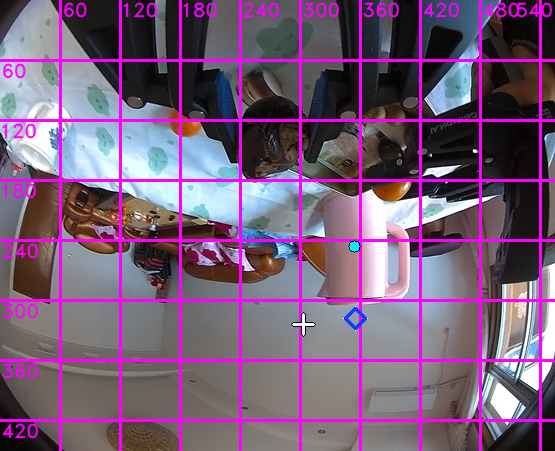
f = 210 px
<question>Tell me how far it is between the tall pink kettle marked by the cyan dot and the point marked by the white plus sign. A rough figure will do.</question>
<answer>~246 cm</answer>
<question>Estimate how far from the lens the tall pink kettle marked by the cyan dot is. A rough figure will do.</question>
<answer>~38 cm</answer>
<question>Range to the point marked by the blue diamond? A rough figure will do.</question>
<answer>~211 cm</answer>
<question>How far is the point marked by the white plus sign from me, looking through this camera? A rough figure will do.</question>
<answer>~241 cm</answer>
